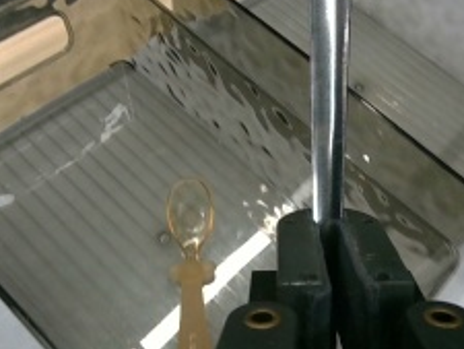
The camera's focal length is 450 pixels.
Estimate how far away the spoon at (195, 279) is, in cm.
25.5
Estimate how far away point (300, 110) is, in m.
0.281
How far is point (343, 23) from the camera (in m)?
0.086
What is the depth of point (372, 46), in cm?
36.9
